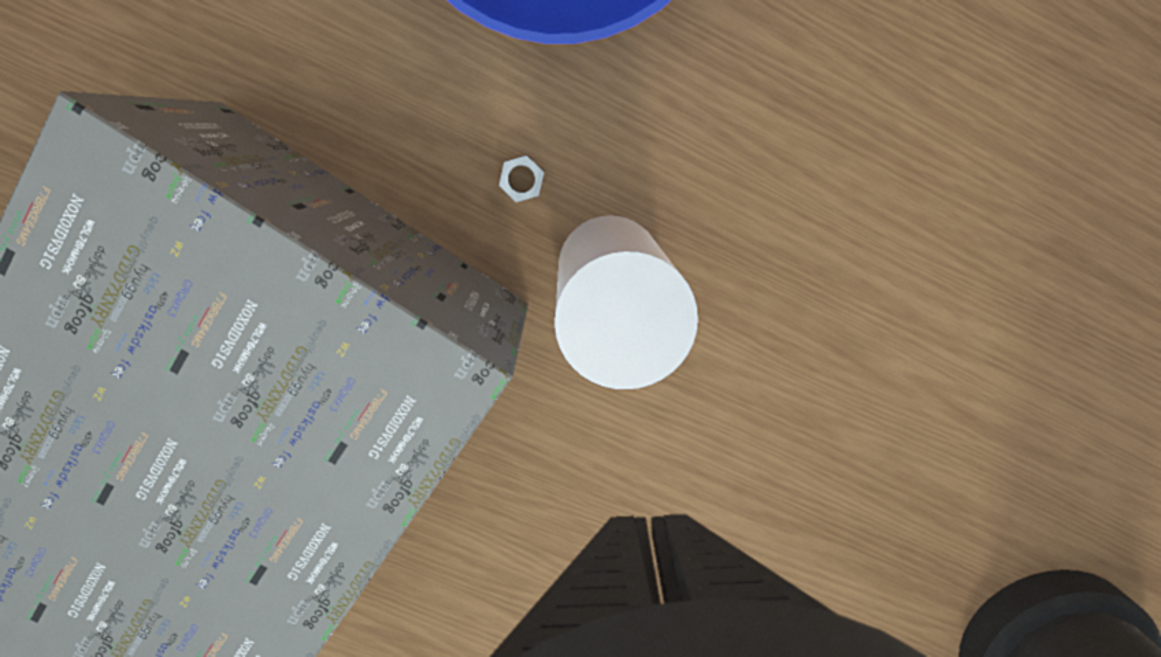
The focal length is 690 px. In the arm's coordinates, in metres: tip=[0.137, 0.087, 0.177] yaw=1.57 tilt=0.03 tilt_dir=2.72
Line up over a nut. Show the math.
Nut: pixel (511, 188)
Where the gripper would land: (612, 346)
Gap right in the image ≈ -0.034 m
Gap up in the image ≈ 0.043 m
Image right, in the arm's axes = (cos(yaw), sin(yaw)) = (cos(1.57), sin(1.57)) = (0.001, 1.000)
Image up, in the arm's axes = (-sin(yaw), cos(yaw)) = (-1.000, 0.001)
Move = gap right × image right + gap up × image up = -0.034 × (0.001, 1.000) + 0.043 × (-1.000, 0.001) = (-0.043, -0.034) m
Target = tip + move = (0.137, 0.087) + (-0.043, -0.034) = (0.094, 0.053) m
Distance to move = √((-0.043)² + (-0.034)²) = 0.055 m
Lined up already (within 0.02 m)? 0.055 ≥ 0.02, so no
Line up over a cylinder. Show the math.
Cylinder: pixel (622, 305)
Where the gripper would land: (612, 346)
Gap right in the image ≈ 0.004 m
Gap up in the image ≈ 0.013 m
Image right, in the arm's axes = (cos(yaw), sin(yaw)) = (cos(1.57), sin(1.57)) = (0.001, 1.000)
Image up, in the arm's axes = (-sin(yaw), cos(yaw)) = (-1.000, 0.001)
Move = gap right × image right + gap up × image up = 0.004 × (0.001, 1.000) + 0.013 × (-1.000, 0.001) = (-0.013, 0.004) m
Target = tip + move = (0.137, 0.087) + (-0.013, 0.004) = (0.124, 0.091) m
Distance to move = √((-0.013)² + 0.004²) = 0.014 m
Lined up already (within 0.02 m)? 0.014 < 0.02, so yes
